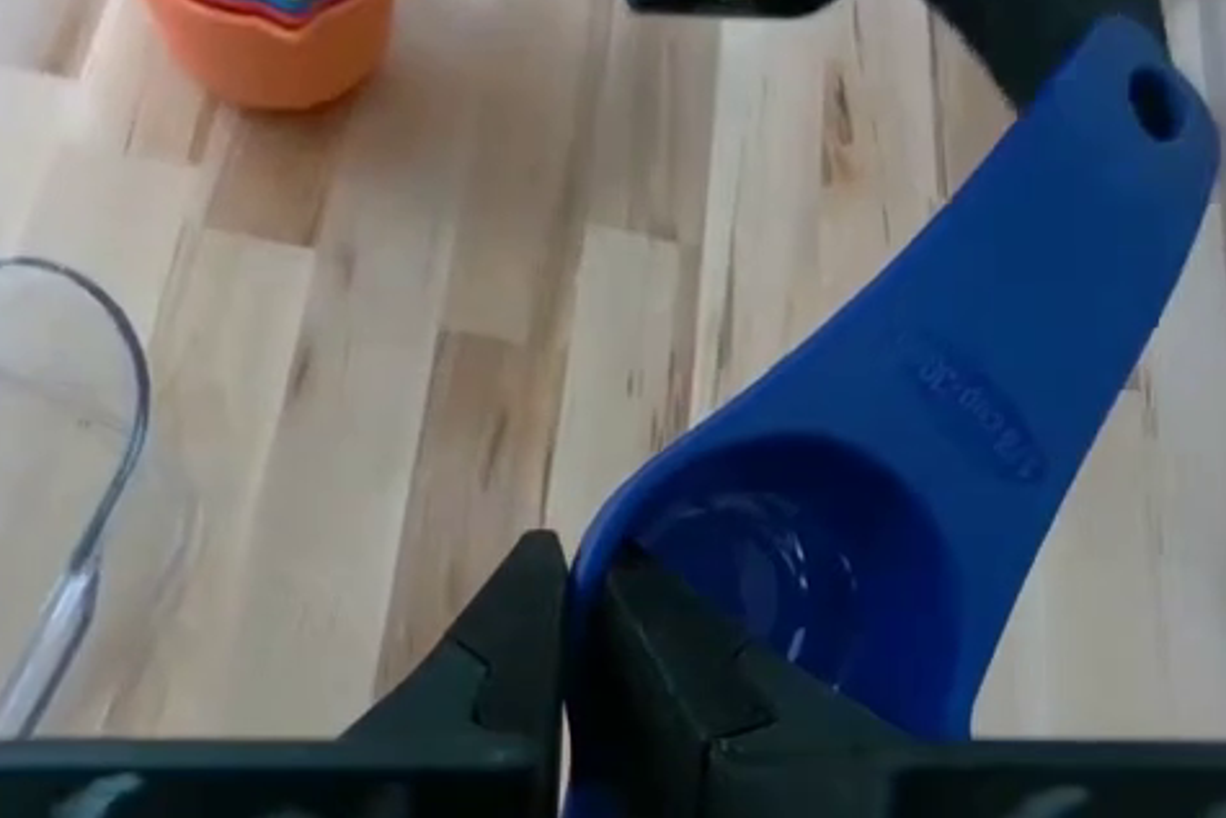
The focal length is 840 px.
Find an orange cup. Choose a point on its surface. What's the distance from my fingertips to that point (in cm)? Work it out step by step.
Where the fingertips would meet: pixel (581, 573), depth ≈ 11.0 cm
Orange cup: pixel (277, 70), depth ≈ 26.2 cm
Ahead = object depth − fingertip depth = 26.2 − 11.0 = 15.2 cm
Right of the fingertips ≈ -8.1 cm
Down from the fingertips ≈ -13.1 cm
Distance = √(ahead² + right² + down²) = √(15.2² + (-8.1)² + (-13.1)²) = 21.6 cm
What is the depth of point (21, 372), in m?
0.253
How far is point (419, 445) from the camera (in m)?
0.267
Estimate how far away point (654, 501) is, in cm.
10.2
